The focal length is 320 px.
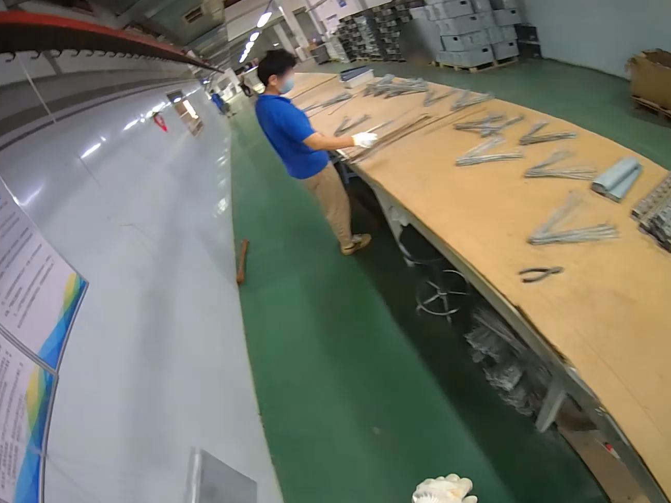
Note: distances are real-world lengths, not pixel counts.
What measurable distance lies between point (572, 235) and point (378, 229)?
5.326ft

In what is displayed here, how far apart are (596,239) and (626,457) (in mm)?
671

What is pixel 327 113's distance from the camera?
2.530m

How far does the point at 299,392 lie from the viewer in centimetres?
166.4

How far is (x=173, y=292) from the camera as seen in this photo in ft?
5.052

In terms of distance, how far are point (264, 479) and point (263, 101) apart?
77.24 inches

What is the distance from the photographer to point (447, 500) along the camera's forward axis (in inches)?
14.42

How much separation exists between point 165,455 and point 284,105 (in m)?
1.722

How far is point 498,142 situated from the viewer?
131.0 centimetres

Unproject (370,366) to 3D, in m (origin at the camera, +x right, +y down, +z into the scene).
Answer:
(0.181, 0.606, 1.602)

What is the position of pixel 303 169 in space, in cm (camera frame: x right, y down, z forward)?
(-18.4, -47.2, 178.1)

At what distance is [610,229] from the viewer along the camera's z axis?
2.491 feet

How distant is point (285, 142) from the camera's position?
1.661 meters

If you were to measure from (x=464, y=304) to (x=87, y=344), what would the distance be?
5.629 feet

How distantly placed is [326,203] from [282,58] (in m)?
0.949

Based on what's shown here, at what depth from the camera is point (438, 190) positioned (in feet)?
4.183

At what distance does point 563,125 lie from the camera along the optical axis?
116.0cm

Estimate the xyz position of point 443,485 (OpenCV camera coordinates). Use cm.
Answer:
(17.3, 38.8, 40.3)
